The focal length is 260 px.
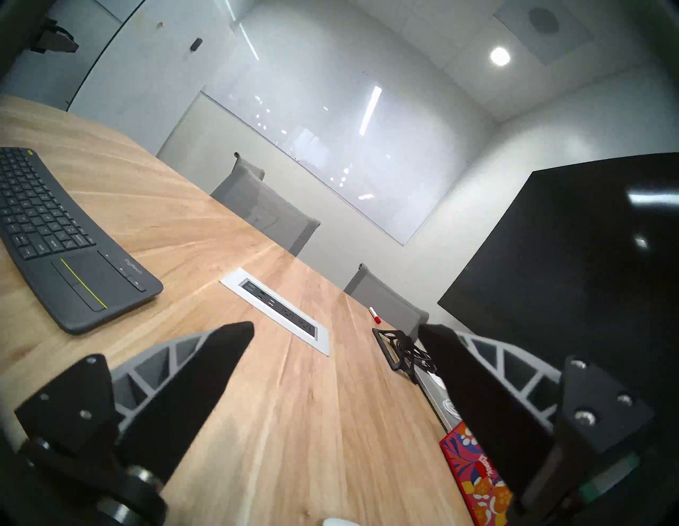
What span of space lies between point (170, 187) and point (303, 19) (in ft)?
9.571

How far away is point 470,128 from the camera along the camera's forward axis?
8.771 feet

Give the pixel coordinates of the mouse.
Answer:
[336,522]

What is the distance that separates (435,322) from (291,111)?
2408mm

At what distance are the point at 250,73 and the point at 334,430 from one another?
318.1cm

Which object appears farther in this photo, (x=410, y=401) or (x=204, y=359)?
(x=410, y=401)

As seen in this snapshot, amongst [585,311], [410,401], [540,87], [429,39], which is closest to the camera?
[410,401]

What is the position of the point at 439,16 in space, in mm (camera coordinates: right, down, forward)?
(943, -2189, 1917)

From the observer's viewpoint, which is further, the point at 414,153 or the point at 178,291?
the point at 414,153

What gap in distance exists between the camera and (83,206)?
12.93 inches

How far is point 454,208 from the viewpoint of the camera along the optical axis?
2.348 meters

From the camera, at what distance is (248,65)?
246.2cm

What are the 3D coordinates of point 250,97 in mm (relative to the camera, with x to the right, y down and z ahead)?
(-884, -1662, 2514)

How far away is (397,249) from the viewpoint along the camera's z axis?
110.92 inches

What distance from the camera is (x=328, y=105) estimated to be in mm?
2568

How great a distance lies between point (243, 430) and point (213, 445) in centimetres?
3.8

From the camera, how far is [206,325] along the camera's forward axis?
0.326 metres

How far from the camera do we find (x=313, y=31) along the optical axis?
244.1cm
